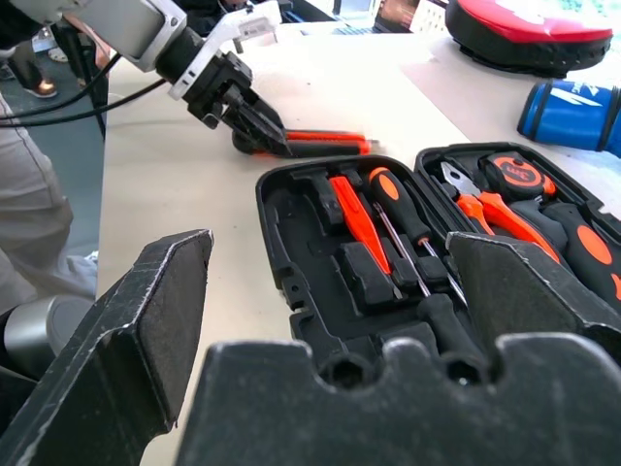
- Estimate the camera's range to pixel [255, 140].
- The depth is 34.9 centimetres.
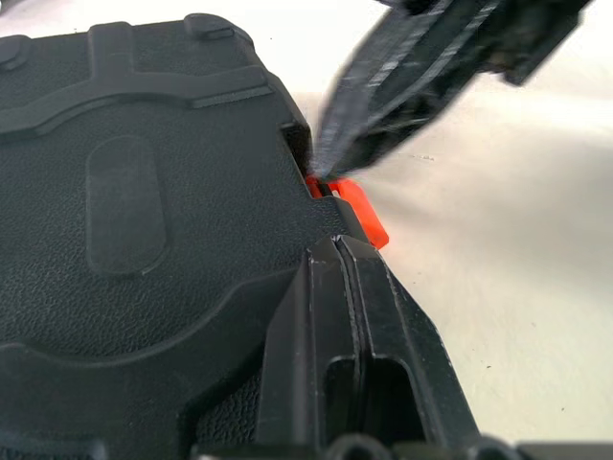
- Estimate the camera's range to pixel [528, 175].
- The depth is 17.7 centimetres.
